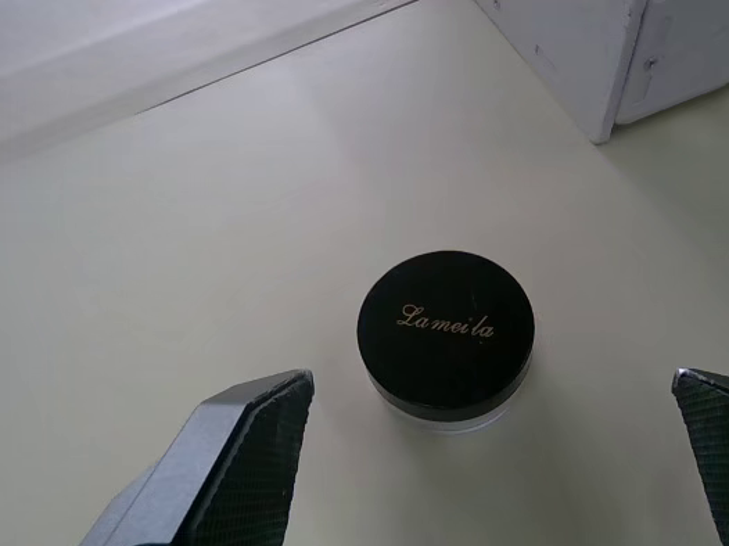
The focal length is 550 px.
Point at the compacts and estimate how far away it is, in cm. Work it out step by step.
Position in the image: (446, 338)
Edge pixels: (356, 336), (534, 336)
Apparent span = 534 - 356 = 178 px
Real span ≈ 5.0 cm
Distance = focal length · real span / apparent span = 550 · 5.0 / 178 = 15.4 cm
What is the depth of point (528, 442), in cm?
16.3
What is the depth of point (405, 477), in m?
0.161
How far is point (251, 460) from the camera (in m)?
0.072
